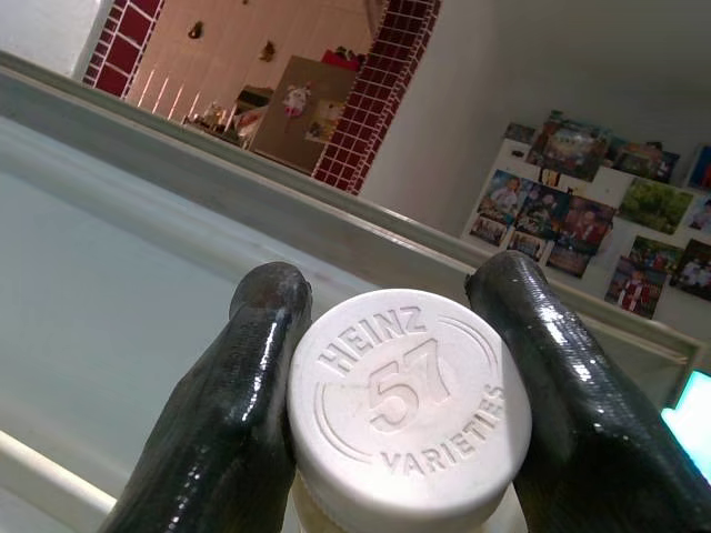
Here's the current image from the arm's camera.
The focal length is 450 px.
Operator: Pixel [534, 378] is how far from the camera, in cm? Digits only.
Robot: 6.8
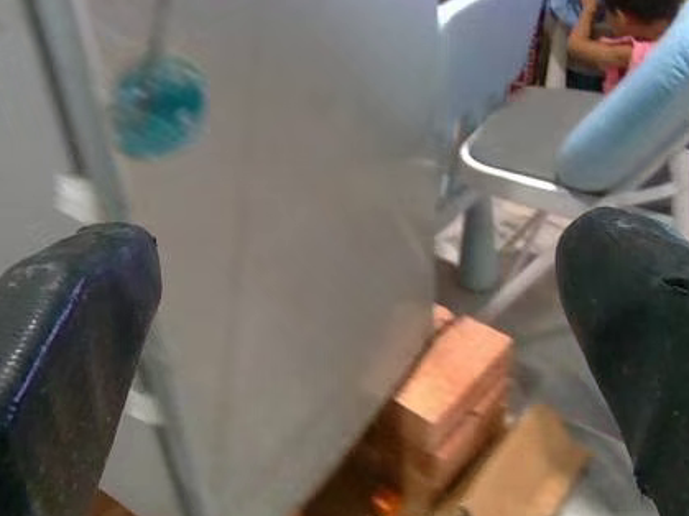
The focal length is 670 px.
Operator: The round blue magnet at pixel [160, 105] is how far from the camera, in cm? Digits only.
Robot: 42.4
